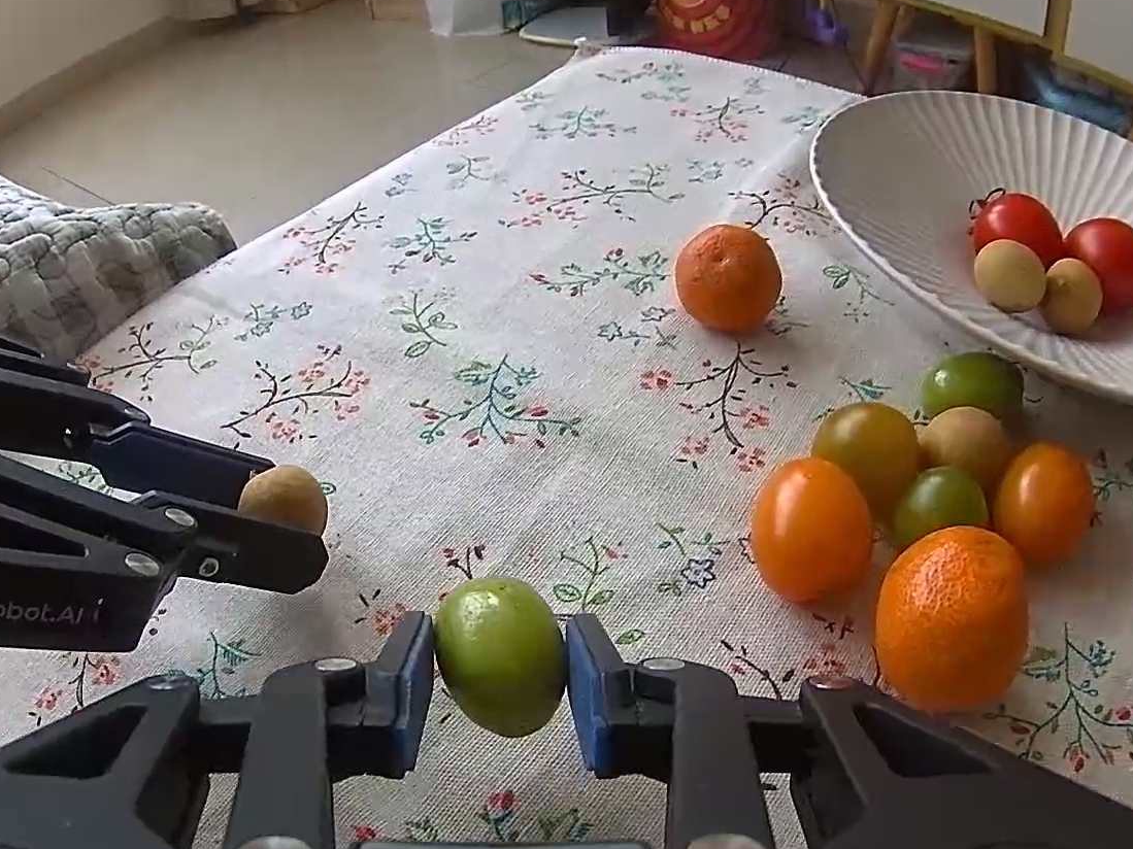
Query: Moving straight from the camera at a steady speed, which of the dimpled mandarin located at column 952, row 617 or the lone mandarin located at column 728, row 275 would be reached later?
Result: the lone mandarin
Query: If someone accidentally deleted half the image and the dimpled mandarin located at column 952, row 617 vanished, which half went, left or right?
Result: right
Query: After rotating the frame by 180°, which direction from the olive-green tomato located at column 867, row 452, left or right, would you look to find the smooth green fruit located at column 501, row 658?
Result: right
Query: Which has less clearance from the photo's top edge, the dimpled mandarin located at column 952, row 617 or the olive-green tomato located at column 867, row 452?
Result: the olive-green tomato
